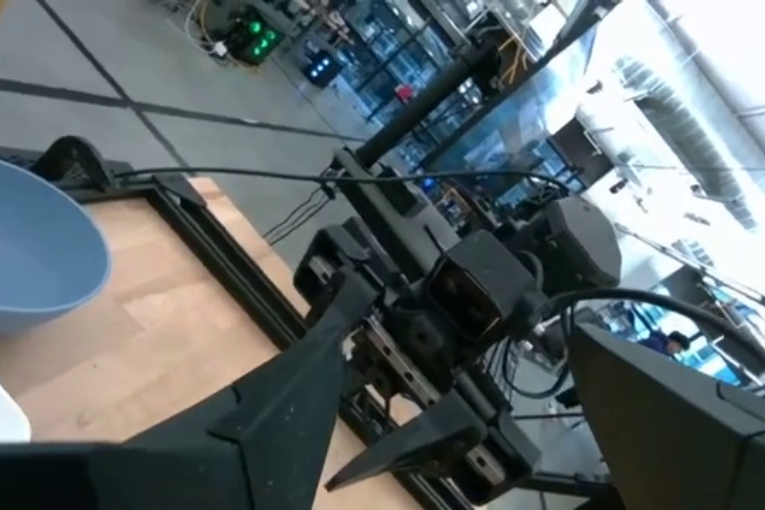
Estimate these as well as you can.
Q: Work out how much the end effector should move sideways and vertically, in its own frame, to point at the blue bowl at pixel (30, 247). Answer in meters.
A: Left by 0.330 m, down by 0.065 m.
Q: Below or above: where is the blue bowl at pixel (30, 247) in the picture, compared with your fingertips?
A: Above.
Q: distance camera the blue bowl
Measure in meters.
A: 0.382 m.
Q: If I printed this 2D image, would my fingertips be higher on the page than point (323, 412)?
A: Yes.
